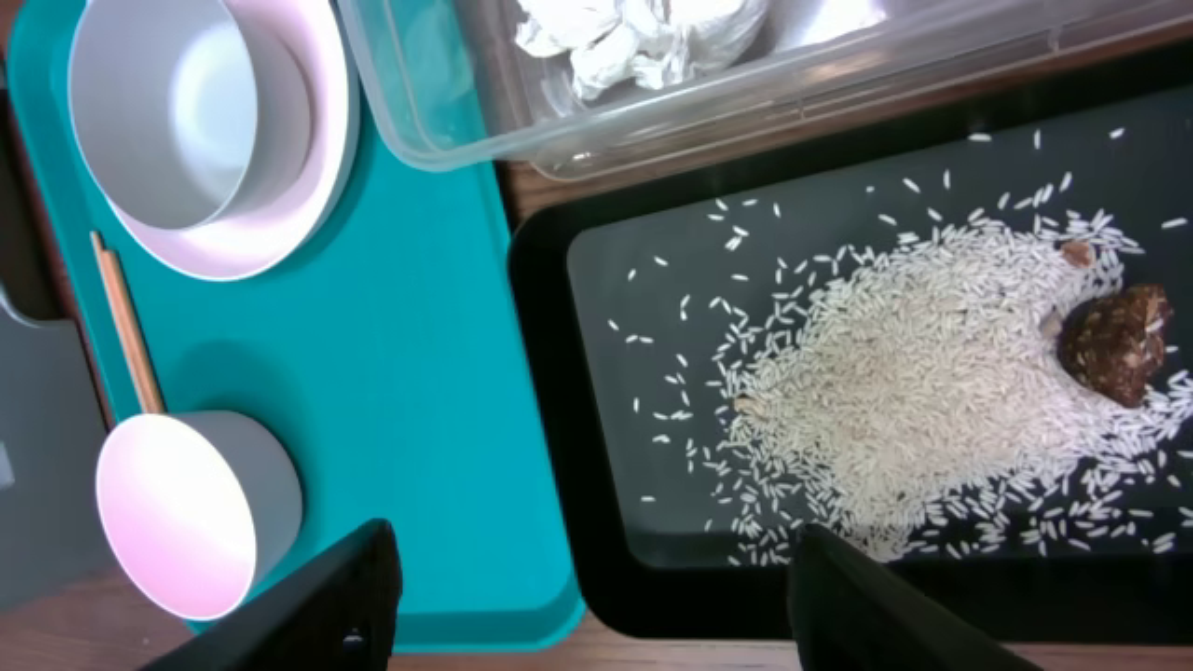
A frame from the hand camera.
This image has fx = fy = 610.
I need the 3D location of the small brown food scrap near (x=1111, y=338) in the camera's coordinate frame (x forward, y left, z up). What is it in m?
(0.197, -0.171, -0.002)
